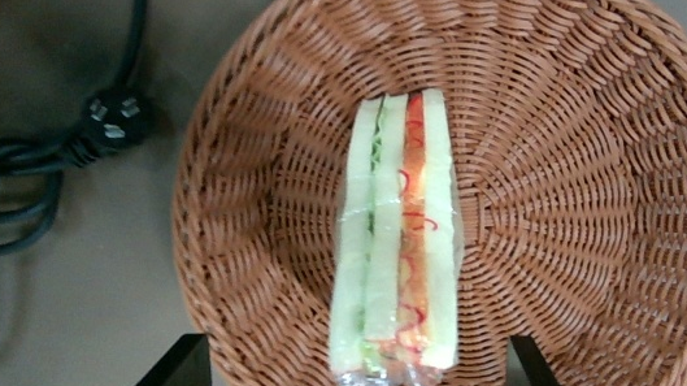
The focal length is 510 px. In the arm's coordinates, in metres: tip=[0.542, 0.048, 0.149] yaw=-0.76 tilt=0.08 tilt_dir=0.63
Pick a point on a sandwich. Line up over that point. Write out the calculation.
Sandwich: at (396, 239)
Where the gripper would land: (366, 309)
Error right in the image ≈ 0.012 m
Error up in the image ≈ 0.022 m
Image right, in the arm's axes = (cos(yaw), sin(yaw)) = (cos(-0.76), sin(-0.76)) = (0.725, -0.689)
Image up, in the arm's axes = (-sin(yaw), cos(yaw)) = (0.689, 0.725)
Move = error right * image right + error up * image up = 0.012 * (0.725, -0.689) + 0.022 * (0.689, 0.725) = (0.024, 0.008) m
New position = tip + move = (0.542, 0.048) + (0.024, 0.008) = (0.566, 0.056) m
Length of the move = sqrt(0.024^2 + 0.008^2) = 0.025 m
Lined up before moving (within 0.02 m)? 0.025 >= 0.02, so no
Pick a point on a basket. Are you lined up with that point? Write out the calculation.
Basket: at (604, 189)
Where the gripper would land: (366, 309)
Error right in the image ≈ 0.135 m
Error up in the image ≈ 0.034 m
Image right, in the arm's axes = (cos(yaw), sin(yaw)) = (cos(-0.76), sin(-0.76)) = (0.725, -0.689)
Image up, in the arm's axes = (-sin(yaw), cos(yaw)) = (0.689, 0.725)
Move = error right * image right + error up * image up = 0.135 * (0.725, -0.689) + 0.034 * (0.689, 0.725) = (0.121, -0.068) m
New position = tip + move = (0.542, 0.048) + (0.121, -0.068) = (0.663, -0.020) m
Length of the move = sqrt(0.121^2 + (-0.068)^2) = 0.139 m
Lined up (within 0.02 m)? 0.139 >= 0.02, so no
